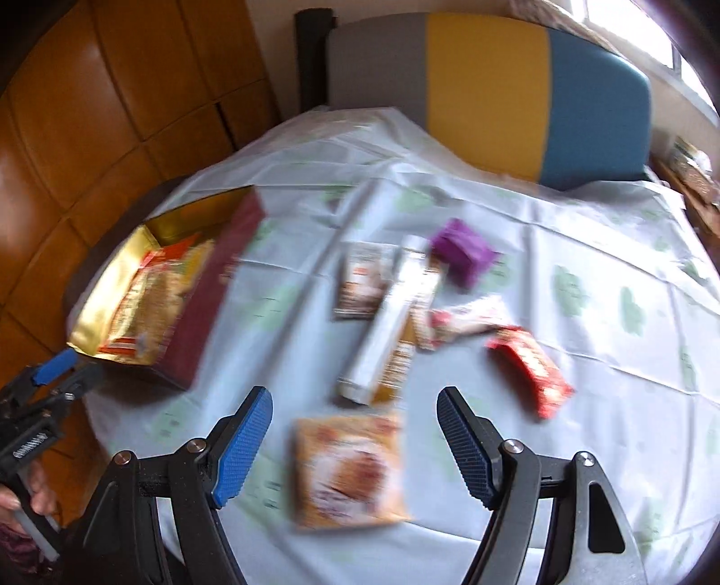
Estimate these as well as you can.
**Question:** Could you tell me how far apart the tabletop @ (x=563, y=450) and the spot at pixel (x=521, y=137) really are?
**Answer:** 83.9 centimeters

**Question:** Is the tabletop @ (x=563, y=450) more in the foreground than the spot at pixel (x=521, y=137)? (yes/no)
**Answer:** yes

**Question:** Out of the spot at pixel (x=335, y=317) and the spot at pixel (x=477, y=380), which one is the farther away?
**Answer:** the spot at pixel (x=335, y=317)

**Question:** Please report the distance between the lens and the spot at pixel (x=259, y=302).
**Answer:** 27.1 centimeters

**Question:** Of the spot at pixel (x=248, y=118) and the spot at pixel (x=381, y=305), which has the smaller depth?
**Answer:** the spot at pixel (x=381, y=305)

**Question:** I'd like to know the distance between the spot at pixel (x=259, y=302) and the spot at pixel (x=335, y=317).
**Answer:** 8.6 centimeters

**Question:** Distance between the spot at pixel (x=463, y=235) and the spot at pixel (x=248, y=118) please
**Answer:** 133.2 centimeters

